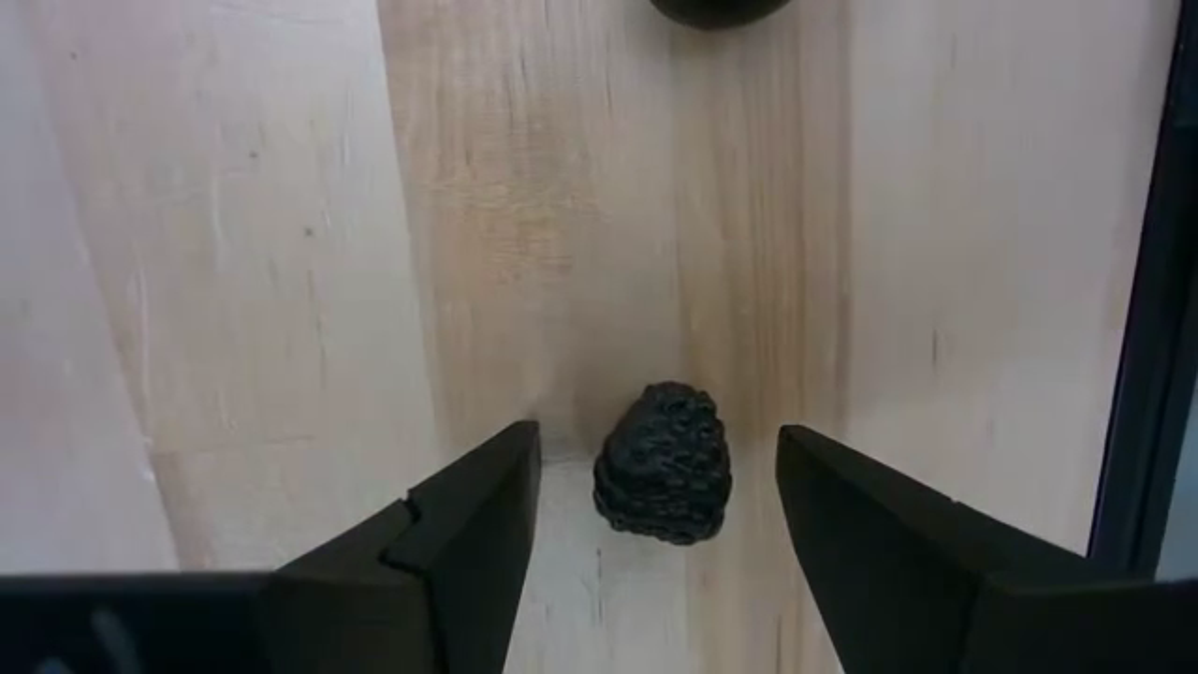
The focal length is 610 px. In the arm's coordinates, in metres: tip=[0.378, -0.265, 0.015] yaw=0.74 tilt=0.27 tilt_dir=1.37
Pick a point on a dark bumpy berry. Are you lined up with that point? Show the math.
Dark bumpy berry: at (663, 467)
Where the gripper would land: (645, 430)
Gap right in the image ≈ 0.003 m
Gap up in the image ≈ -0.007 m
Image right, in the arm's axes = (cos(yaw), sin(yaw)) = (cos(0.74), sin(0.74)) = (0.738, 0.674)
Image up, in the arm's axes = (-sin(yaw), cos(yaw)) = (-0.674, 0.738)
Move = gap right * image right + gap up * image up = 0.003 * (0.738, 0.674) + (-0.007) * (-0.674, 0.738) = (0.007, -0.003) m
New position = tip + move = (0.378, -0.265) + (0.007, -0.003) = (0.385, -0.268) m
Length of the move = sqrt(0.007^2 + (-0.003)^2) = 0.008 m
Lined up (within 0.02 m)? 0.008 < 0.02, so yes
